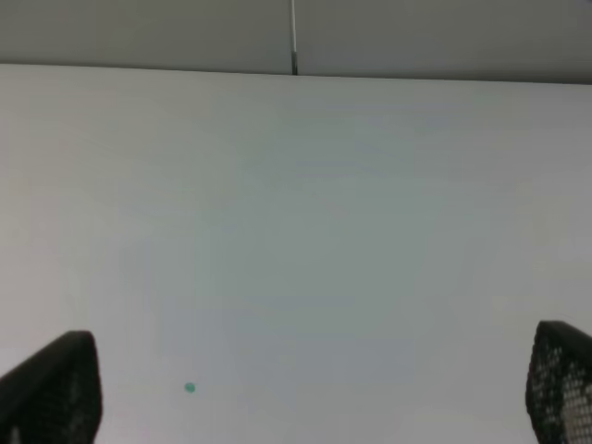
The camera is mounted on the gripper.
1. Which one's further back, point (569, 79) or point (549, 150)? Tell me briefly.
Looks like point (569, 79).
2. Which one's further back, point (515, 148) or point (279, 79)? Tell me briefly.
Looks like point (279, 79).
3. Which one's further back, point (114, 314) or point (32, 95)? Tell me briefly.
Looks like point (32, 95).
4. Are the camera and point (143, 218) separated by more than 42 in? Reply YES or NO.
NO
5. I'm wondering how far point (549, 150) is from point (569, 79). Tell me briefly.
Just about 5.5 in.
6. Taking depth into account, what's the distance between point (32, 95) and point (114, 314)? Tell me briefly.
Roughly 13.4 in.
